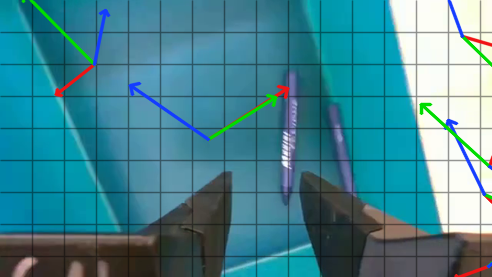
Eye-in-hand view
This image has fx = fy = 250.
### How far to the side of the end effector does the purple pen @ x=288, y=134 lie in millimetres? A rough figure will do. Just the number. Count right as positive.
+17

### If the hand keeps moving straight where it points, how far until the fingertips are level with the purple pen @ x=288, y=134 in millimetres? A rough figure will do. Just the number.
61

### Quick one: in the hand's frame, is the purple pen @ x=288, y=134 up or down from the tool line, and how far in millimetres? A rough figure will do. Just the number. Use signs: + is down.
-3

